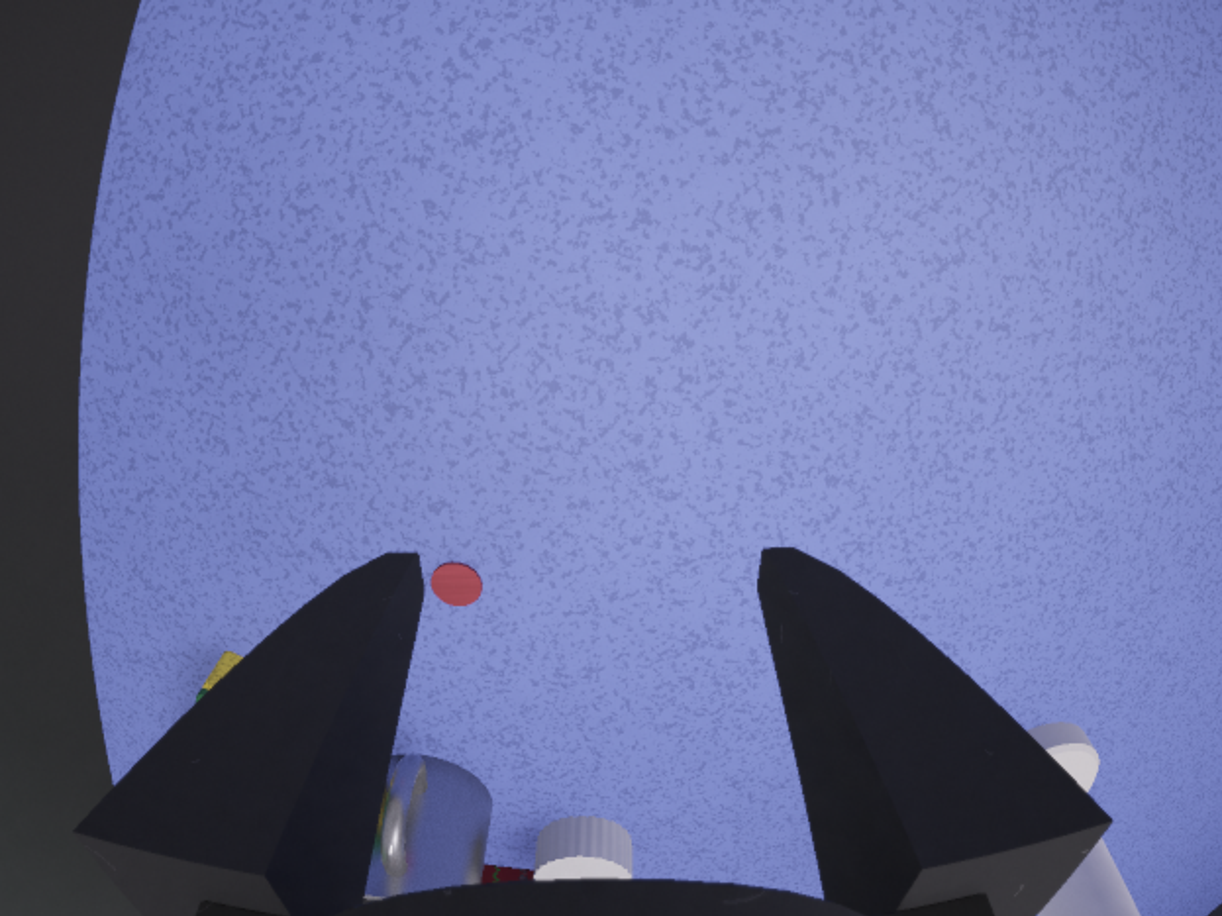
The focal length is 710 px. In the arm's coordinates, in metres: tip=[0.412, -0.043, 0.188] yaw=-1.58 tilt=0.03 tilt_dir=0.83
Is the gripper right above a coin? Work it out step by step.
Coin: at (456, 583)
Where the gripper would land: (596, 399)
Offset right in the image ~ -0.055 m
Offset up in the image ~ -0.075 m
Image right, in the arm's axes = (cos(yaw), sin(yaw)) = (cos(-1.58), sin(-1.58)) = (-0.009, -1.000)
Image up, in the arm's axes = (-sin(yaw), cos(yaw)) = (1.000, -0.009)
Move = offset right * image right + offset up * image up = -0.055 * (-0.009, -1.000) + (-0.075) * (1.000, -0.009) = (-0.075, 0.056) m
New position = tip + move = (0.412, -0.043) + (-0.075, 0.056) = (0.337, 0.013) m
Length of the move = sqrt((-0.075)**2 + 0.056**2) = 0.094 m
Lined up (within 0.02 m)? 0.094 >= 0.02, so no
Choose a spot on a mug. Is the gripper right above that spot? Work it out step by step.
Mug: at (432, 828)
Where the gripper would land: (596, 399)
Offset right in the image ~ -0.074 m
Offset up in the image ~ -0.185 m
Image right, in the arm's axes = (cos(yaw), sin(yaw)) = (cos(-1.58), sin(-1.58)) = (-0.009, -1.000)
Image up, in the arm's axes = (-sin(yaw), cos(yaw)) = (1.000, -0.009)
Move = offset right * image right + offset up * image up = -0.074 * (-0.009, -1.000) + (-0.185) * (1.000, -0.009) = (-0.184, 0.076) m
New position = tip + move = (0.412, -0.043) + (-0.184, 0.076) = (0.228, 0.033) m
Length of the move = sqrt((-0.184)**2 + 0.076**2) = 0.199 m
Lined up (within 0.02 m)? 0.199 >= 0.02, so no
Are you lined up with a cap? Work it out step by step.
Cap: at (583, 850)
Where the gripper would land: (596, 399)
Offset right in the image ~ -0.007 m
Offset up in the image ~ -0.228 m
Image right, in the arm's axes = (cos(yaw), sin(yaw)) = (cos(-1.58), sin(-1.58)) = (-0.009, -1.000)
Image up, in the arm's axes = (-sin(yaw), cos(yaw)) = (1.000, -0.009)
Move = offset right * image right + offset up * image up = -0.007 * (-0.009, -1.000) + (-0.228) * (1.000, -0.009) = (-0.228, 0.009) m
New position = tip + move = (0.412, -0.043) + (-0.228, 0.009) = (0.184, -0.034) m
Length of the move = sqrt((-0.228)**2 + 0.009**2) = 0.228 m
Lined up (within 0.02 m)? 0.228 >= 0.02, so no
